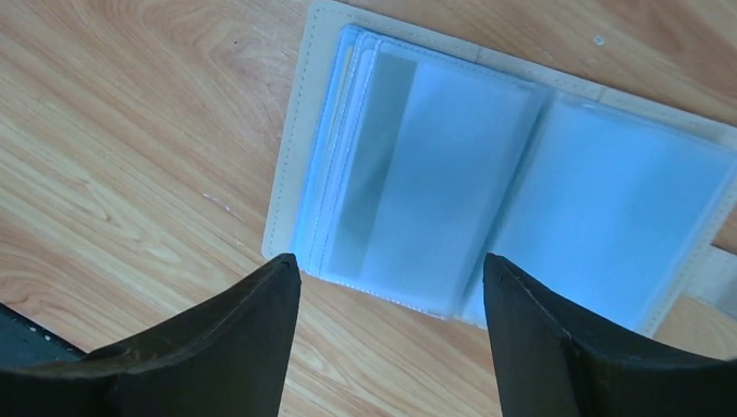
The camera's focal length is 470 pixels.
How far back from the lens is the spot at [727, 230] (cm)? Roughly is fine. ~16 centimetres
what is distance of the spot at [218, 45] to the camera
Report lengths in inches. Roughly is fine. ~7 inches
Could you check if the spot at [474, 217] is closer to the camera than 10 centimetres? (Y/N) N
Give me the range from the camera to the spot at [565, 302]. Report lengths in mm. ~98 millimetres
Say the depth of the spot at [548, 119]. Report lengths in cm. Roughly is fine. ~15 centimetres
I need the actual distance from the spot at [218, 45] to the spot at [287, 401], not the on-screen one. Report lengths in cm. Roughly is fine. ~17 centimetres
